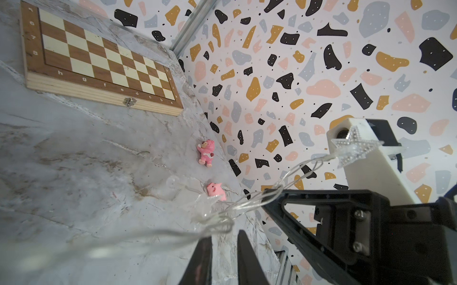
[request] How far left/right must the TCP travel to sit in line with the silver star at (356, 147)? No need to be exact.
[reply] 12 cm to the right
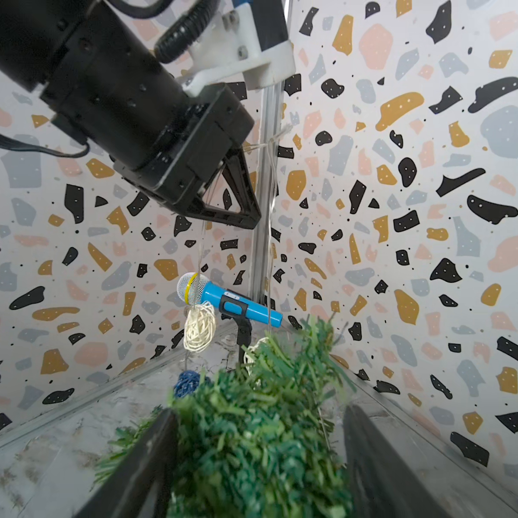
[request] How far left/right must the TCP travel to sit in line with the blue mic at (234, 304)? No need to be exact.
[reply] 4 cm to the left
